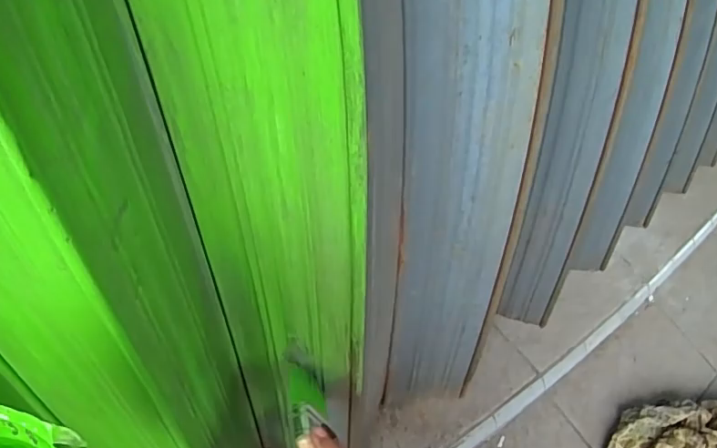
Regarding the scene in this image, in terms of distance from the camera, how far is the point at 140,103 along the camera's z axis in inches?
10.90

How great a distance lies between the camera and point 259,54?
268 mm

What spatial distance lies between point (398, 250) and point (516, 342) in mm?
370

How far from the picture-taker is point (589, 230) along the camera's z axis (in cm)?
74.8

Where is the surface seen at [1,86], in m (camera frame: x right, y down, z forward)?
(-0.121, -0.056, 0.167)

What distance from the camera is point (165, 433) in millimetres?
360

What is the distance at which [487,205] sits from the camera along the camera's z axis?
1.557 feet

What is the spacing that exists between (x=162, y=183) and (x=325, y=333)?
178 mm

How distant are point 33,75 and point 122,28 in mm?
75

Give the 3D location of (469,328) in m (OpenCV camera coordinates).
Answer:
(0.123, 0.108, 0.600)

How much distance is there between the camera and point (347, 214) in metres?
0.33

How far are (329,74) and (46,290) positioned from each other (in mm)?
174

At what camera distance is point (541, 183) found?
0.59m

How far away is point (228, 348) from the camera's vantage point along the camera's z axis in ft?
1.46

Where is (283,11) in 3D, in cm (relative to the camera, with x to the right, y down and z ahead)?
(-2.9, -10.0, 24.9)

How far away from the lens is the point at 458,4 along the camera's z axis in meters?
0.35
